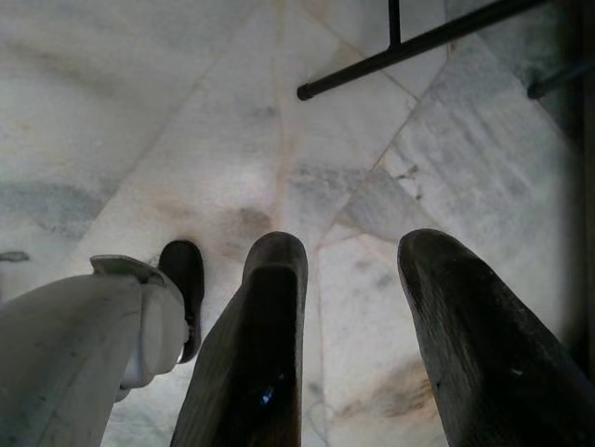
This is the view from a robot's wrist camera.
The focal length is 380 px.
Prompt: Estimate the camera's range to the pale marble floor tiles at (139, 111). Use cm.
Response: Roughly 59.6 centimeters.

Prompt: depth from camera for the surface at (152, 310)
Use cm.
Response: Roughly 28.8 centimeters.

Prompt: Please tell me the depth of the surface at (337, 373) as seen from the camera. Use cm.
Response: Roughly 66.1 centimeters.

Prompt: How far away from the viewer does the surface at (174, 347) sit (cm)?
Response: Roughly 36.2 centimeters.

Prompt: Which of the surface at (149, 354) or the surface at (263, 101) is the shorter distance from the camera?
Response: The surface at (149, 354).

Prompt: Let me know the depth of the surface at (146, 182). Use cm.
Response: Roughly 60.3 centimeters.

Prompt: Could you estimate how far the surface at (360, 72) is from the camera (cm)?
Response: Roughly 51.7 centimeters.

